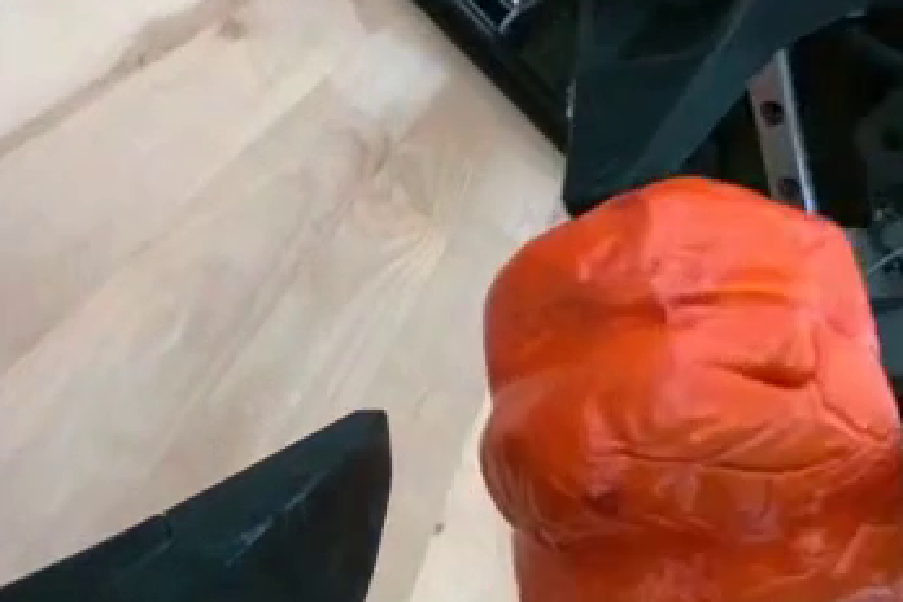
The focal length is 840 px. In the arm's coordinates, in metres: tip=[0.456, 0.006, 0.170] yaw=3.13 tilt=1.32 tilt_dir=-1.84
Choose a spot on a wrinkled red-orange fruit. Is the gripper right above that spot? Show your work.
Wrinkled red-orange fruit: at (699, 478)
Going straight down, the gripper lands at: (661, 439)
Gap right in the picture ≈ -0.003 m
Gap up in the picture ≈ -0.012 m
Picture right, in the arm's axes = (cos(yaw), sin(yaw)) = (cos(3.13), sin(3.13)) = (-1.000, 0.012)
Picture up, in the arm's axes = (-sin(yaw), cos(yaw)) = (-0.012, -1.000)
Move = gap right × picture right + gap up × picture up = -0.003 × (-1.000, 0.012) + (-0.012) × (-0.012, -1.000) = (0.003, 0.012) m
New position = tip + move = (0.456, 0.006) + (0.003, 0.012) = (0.459, 0.018) m
Distance to move = √(0.003² + 0.012²) = 0.012 m
Lined up (within 0.02 m)? 0.012 < 0.02, so yes
